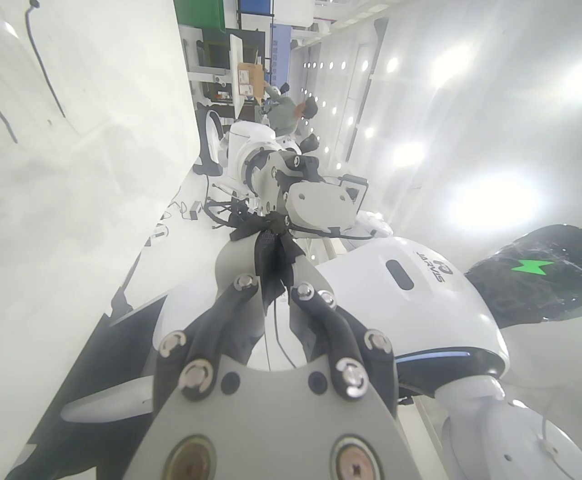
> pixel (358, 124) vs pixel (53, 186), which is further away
Of the pair pixel (358, 124) and pixel (53, 186), the one farther out is pixel (358, 124).
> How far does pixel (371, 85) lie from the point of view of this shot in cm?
Measured from the camera, pixel (371, 85) is 492.4 cm away.
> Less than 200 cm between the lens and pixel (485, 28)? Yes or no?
No
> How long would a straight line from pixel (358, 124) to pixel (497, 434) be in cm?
The real-world distance between pixel (358, 124) and pixel (497, 434) is approximately 632.3 cm.
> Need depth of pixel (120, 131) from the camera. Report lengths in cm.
Looking through the camera, pixel (120, 131) is about 31.5 cm away.
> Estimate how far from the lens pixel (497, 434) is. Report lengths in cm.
From the viewpoint of this photo, pixel (497, 434) is 25.0 cm away.
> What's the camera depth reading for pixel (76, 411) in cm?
The distance from the camera to pixel (76, 411) is 48.4 cm.
